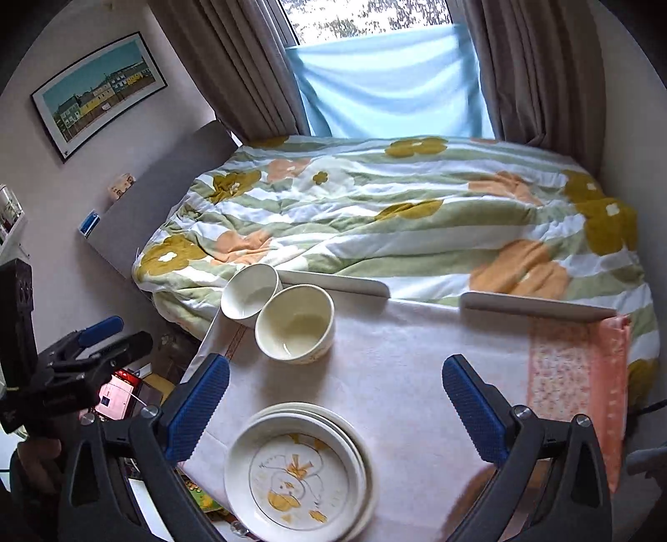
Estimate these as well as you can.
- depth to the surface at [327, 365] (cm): 34.4
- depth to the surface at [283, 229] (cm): 90.8
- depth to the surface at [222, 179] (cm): 114.6
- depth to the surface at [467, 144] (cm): 84.0
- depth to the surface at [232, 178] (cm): 117.3
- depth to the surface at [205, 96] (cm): 109.9
